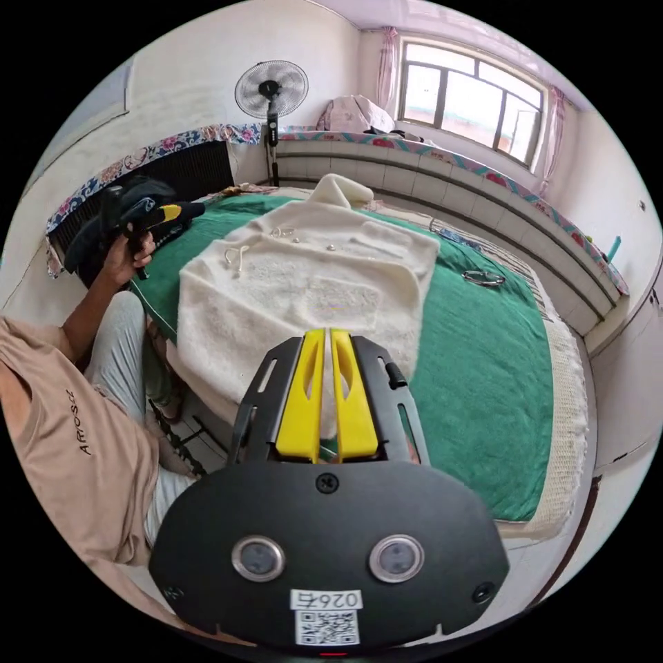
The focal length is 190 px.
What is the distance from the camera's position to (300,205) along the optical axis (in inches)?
22.04

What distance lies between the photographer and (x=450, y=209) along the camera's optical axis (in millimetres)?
1033

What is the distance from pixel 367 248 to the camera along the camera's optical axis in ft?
1.505

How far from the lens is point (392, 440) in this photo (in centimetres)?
6.0

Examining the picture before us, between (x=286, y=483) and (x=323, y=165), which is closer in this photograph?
(x=286, y=483)

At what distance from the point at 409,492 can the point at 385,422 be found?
0.028m

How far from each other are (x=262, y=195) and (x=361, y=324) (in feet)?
3.012

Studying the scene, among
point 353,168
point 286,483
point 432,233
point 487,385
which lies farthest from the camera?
point 353,168

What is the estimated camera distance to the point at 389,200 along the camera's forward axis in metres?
1.208

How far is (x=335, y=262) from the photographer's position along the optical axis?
42.1 cm

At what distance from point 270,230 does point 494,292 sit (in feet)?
2.248

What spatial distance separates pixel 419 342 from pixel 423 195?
1317 millimetres

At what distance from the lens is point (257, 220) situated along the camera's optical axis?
21.59 inches

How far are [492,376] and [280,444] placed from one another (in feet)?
1.287

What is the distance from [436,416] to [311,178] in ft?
5.954

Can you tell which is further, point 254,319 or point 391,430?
point 254,319

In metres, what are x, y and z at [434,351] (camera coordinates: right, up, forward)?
(0.187, -0.030, 0.323)

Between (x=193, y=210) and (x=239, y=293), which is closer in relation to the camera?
(x=239, y=293)

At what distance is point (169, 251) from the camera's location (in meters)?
0.532

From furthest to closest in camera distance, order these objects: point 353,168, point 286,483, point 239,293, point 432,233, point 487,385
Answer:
point 353,168
point 432,233
point 239,293
point 487,385
point 286,483

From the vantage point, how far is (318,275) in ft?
1.304

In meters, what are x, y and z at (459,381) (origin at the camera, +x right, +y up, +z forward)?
(0.221, -0.080, 0.287)

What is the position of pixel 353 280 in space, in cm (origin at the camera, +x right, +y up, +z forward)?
(4.3, 11.3, 38.7)
